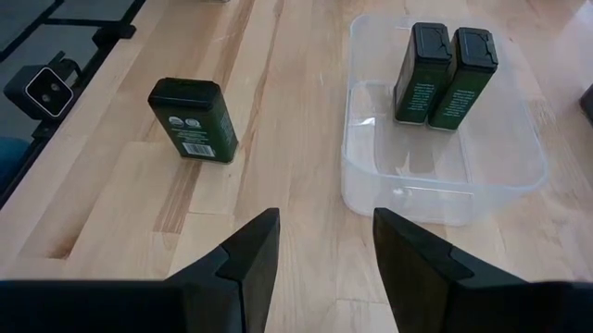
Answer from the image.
Query: What distance is the spot at 435,96 from the camera at? No need to be exact. Say it as you would aloud.
Result: Twenty-nine centimetres.
Query: Which is farther out, the spot at 483,176 or the spot at 498,31?
Result: The spot at 498,31.
Query: checking depth order, the spot at 58,181 or the spot at 466,60 nearer the camera?
Result: The spot at 466,60.
Query: I'd like the distance from the camera to the spot at 369,213. No need to be exact. Say it as you would aloud.
Result: Twenty-seven centimetres.
Query: depth from camera for the spot at 48,259
No need to be exact. Say it as you would aloud.
Result: Twenty-six centimetres.
